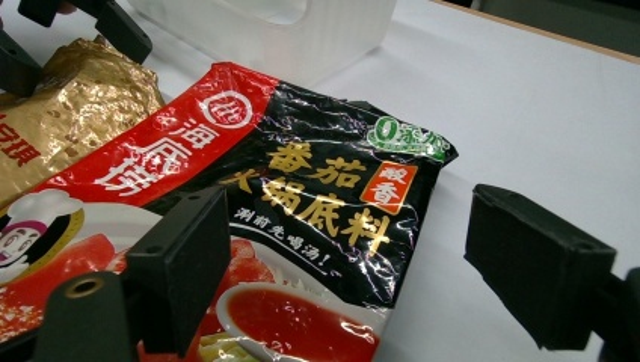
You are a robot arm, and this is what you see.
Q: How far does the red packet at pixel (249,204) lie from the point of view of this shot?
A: From where the picture was taken, the red packet at pixel (249,204) is about 13.2 centimeters away.
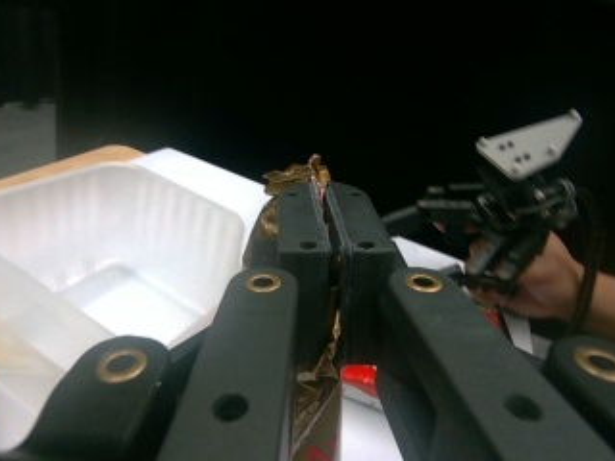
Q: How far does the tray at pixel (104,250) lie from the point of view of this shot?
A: From where the picture was taken, the tray at pixel (104,250) is about 35.0 centimeters away.
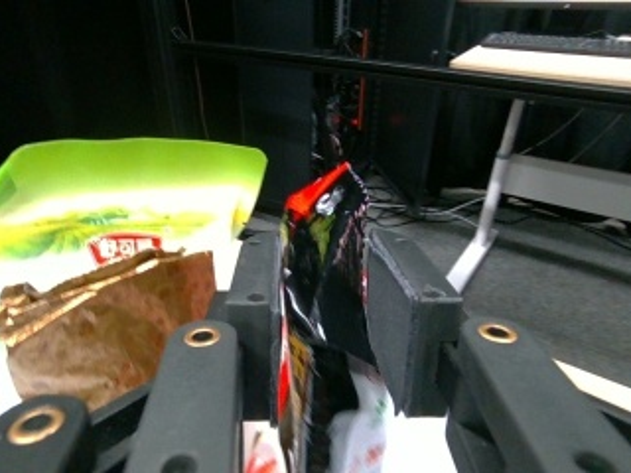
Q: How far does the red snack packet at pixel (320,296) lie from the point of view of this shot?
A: From where the picture was taken, the red snack packet at pixel (320,296) is about 9.4 centimeters away.
